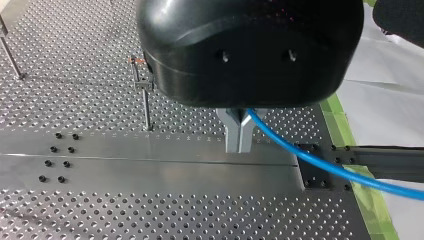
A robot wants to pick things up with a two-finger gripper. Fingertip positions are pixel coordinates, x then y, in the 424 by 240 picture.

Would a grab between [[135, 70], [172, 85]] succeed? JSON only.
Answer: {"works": false, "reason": "finger_hits_object"}

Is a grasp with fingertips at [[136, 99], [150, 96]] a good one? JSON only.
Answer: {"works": false, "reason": "finger_hits_object"}

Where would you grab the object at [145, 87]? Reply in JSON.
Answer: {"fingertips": [[134, 97], [140, 64]]}

